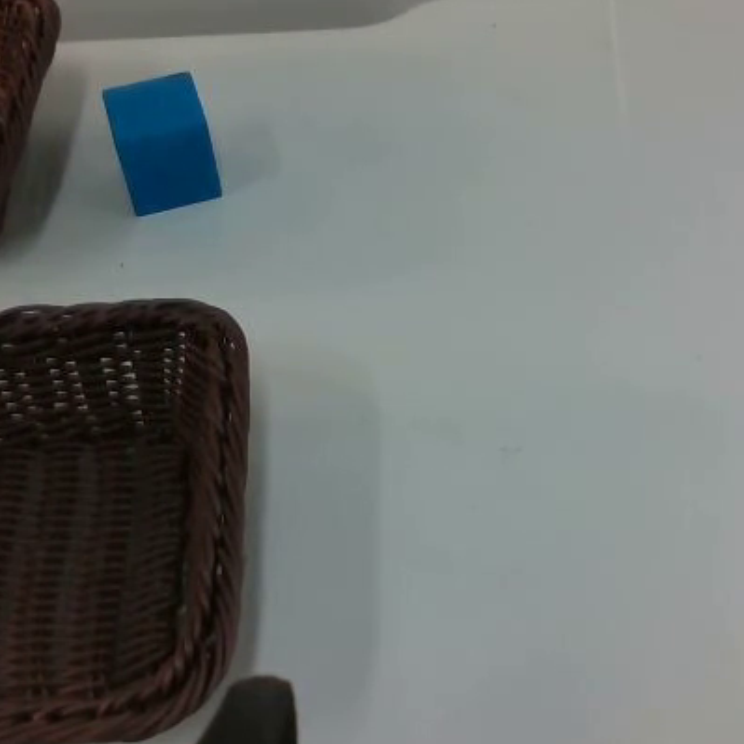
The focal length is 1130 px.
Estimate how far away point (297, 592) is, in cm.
45.7
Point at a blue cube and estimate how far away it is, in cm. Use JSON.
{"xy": [157, 120], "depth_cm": 58.8}
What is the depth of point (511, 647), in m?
0.43
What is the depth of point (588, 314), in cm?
54.0
